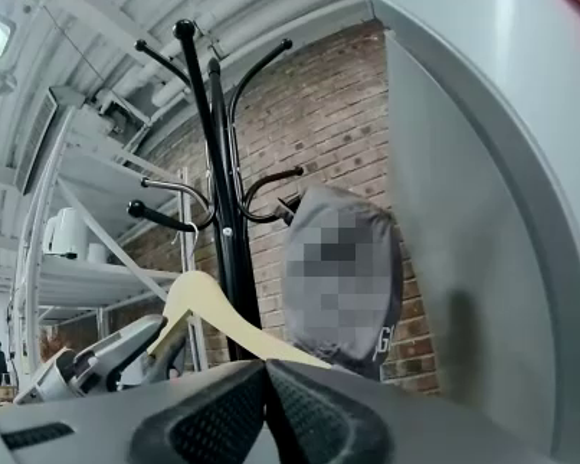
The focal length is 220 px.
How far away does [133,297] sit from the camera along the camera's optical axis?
102.0cm

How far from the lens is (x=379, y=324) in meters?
0.176

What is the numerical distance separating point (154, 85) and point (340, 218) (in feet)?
5.424

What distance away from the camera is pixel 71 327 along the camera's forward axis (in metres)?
1.310

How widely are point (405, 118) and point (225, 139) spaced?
274 millimetres

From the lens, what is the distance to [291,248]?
0.676 feet

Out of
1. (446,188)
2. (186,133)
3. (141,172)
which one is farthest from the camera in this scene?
(186,133)

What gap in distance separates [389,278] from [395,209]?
1.624 ft

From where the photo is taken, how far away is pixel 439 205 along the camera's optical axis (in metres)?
0.272

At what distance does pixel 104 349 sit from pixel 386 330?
26.3cm

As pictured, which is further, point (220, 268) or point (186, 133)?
point (186, 133)

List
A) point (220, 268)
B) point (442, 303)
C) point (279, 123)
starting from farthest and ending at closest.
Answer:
point (279, 123)
point (442, 303)
point (220, 268)

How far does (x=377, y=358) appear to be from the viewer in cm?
17.9

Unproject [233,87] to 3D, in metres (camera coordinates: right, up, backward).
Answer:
(-0.328, 0.915, -1.224)

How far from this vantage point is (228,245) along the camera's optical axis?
302mm

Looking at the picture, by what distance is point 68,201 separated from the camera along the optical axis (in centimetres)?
48.2

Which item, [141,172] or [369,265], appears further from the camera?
[141,172]

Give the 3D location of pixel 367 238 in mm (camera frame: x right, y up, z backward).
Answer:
(70, -5, -194)

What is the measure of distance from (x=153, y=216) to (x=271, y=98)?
3.466ft

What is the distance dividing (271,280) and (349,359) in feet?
2.142

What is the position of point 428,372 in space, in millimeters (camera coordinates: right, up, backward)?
(433, -411, -534)

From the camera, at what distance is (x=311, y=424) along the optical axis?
0.217ft

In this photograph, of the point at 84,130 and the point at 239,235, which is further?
the point at 84,130
